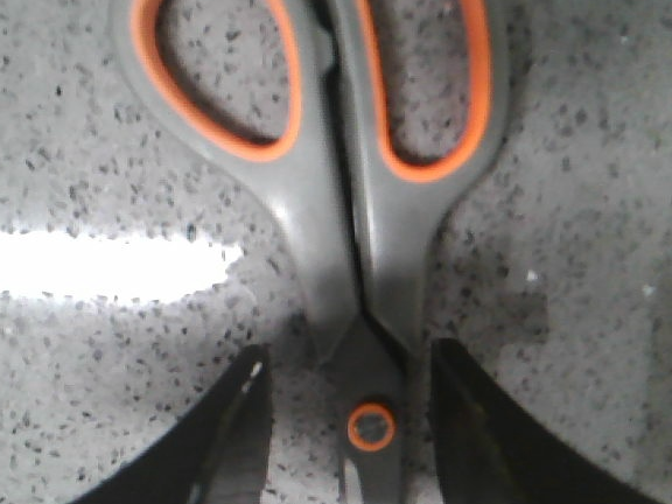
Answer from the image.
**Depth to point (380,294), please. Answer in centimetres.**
12.4 cm

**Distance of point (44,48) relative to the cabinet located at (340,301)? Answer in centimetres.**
cabinet not found

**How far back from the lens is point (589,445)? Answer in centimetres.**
14.0 cm

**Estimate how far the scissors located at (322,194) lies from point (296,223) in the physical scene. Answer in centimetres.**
0.8 cm

